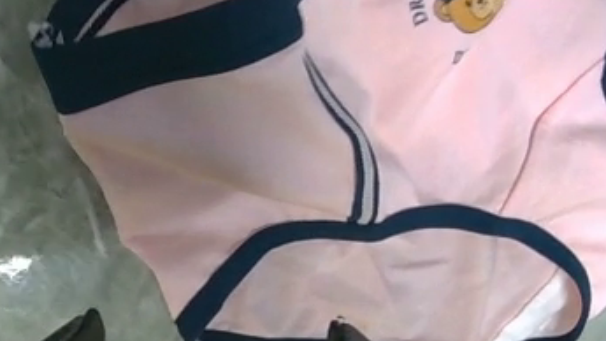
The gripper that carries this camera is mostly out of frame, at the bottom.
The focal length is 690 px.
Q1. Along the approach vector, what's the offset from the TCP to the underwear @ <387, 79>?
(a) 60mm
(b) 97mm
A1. b

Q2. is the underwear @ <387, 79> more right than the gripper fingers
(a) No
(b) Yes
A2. b

